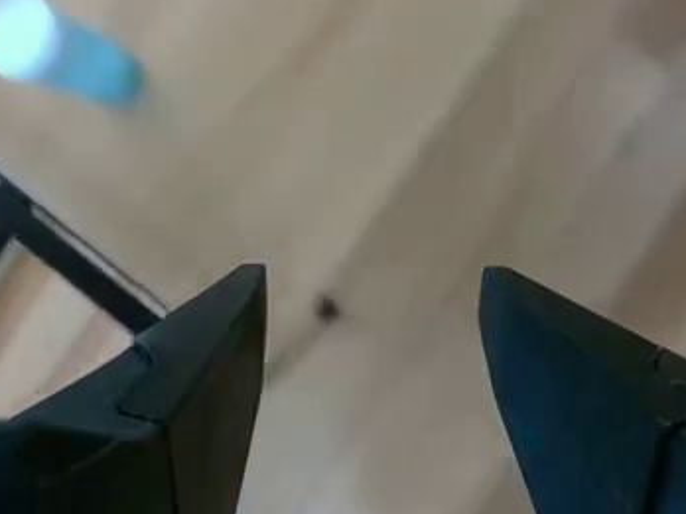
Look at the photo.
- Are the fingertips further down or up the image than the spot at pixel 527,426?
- The fingertips are further up in the image.
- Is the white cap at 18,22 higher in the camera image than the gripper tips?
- Yes.
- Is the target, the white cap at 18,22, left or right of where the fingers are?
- Left, judging by the image.
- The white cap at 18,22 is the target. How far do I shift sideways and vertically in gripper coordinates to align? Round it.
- Move 10 centimeters to the left and 4 centimeters up.
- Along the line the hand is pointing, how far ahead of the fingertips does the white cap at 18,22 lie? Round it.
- Estimated 10 centimeters.
